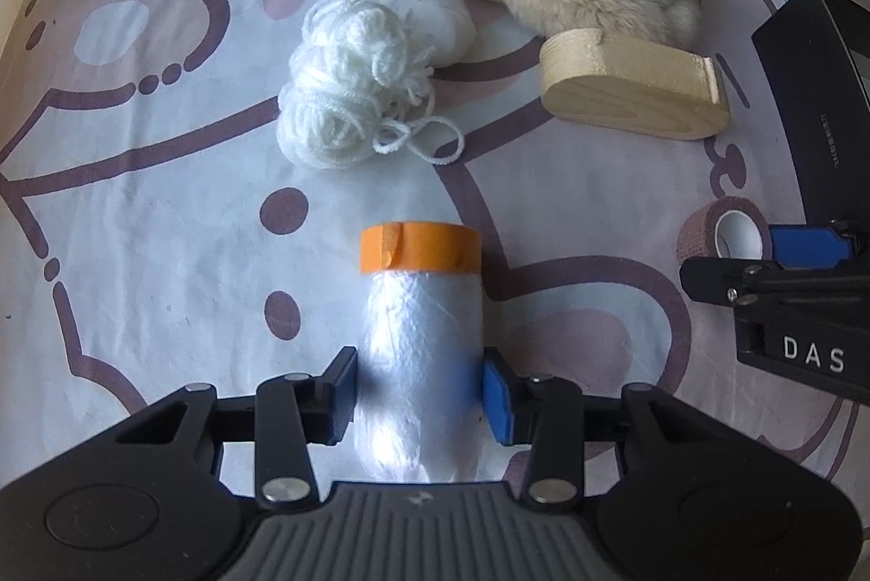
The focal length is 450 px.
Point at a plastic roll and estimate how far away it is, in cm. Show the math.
Location: (421, 345)
Opposite edges: (358, 351), (482, 353)
Size in pixels = √((482 - 358)² + (353 - 351)²) = 124 px
True size ≈ 3.8 cm
Distance = focal length · true size / size in pixels = 450 · 3.8 / 124 = 13.8 cm
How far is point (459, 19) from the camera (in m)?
0.169
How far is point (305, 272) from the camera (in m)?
0.182
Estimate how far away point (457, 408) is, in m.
0.129
